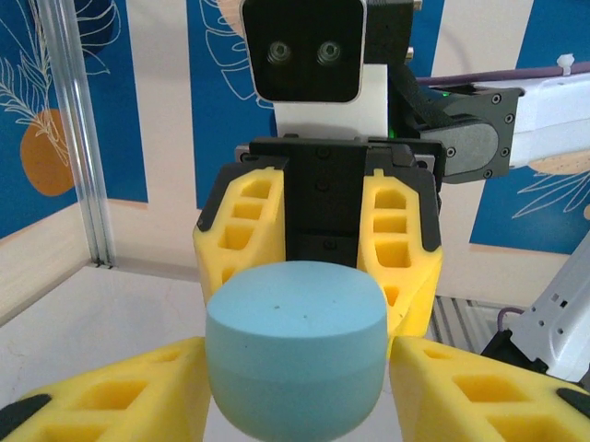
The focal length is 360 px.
### At what distance from the camera does the spot at pixel (482, 159) appear? Roughly is fine.
22 cm

### Tell me if the spot at pixel (87, 378) is beyond 9.7 cm from the camera. Reply YES or NO.
NO

### Please tell me the depth of the spot at pixel (178, 137) as seen from the camera. Roughly is fine.
70 cm

